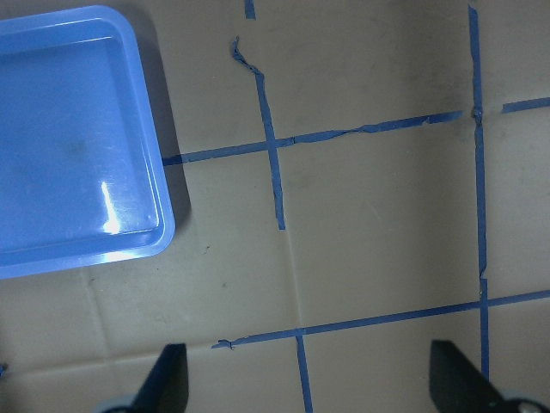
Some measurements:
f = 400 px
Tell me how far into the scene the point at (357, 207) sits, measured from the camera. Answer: I'd estimate 0.475 m.
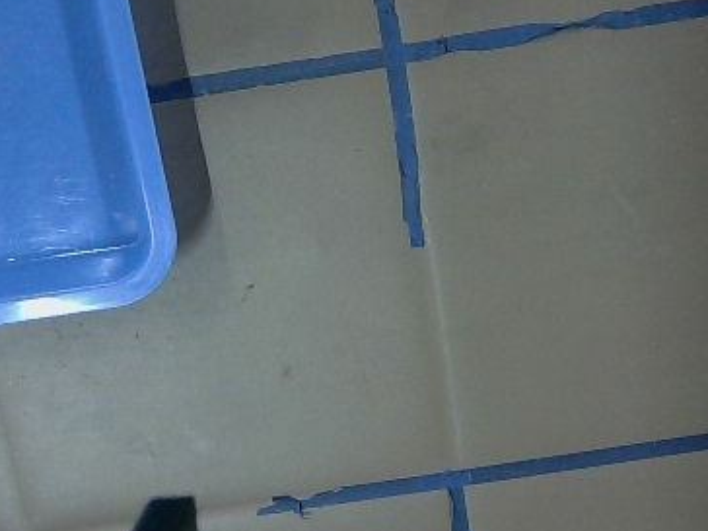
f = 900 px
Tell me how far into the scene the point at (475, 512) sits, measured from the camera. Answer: I'd estimate 0.527 m.
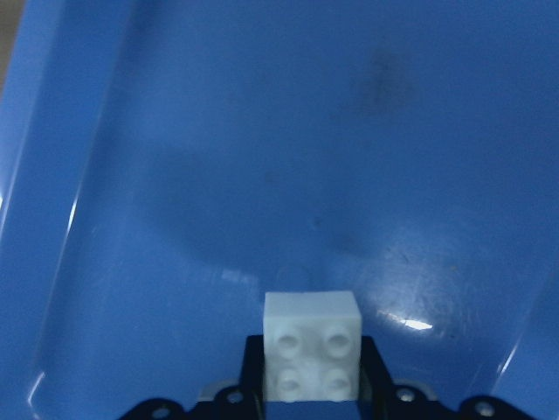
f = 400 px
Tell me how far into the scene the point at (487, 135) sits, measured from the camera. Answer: I'd estimate 0.173 m.
